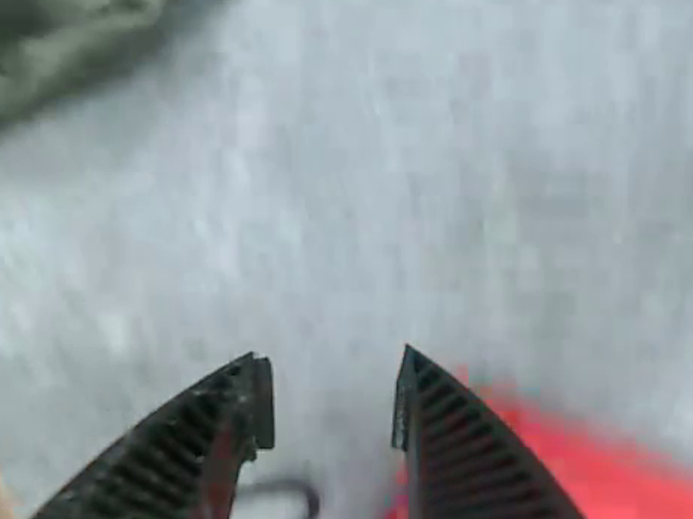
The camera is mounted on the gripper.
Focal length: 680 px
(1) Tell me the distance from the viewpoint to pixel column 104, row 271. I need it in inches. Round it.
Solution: About 7 inches
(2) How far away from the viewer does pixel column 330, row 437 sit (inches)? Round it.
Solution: About 8 inches
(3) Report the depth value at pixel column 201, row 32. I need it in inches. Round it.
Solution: About 6 inches
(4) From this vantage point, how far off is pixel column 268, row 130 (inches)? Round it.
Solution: About 6 inches
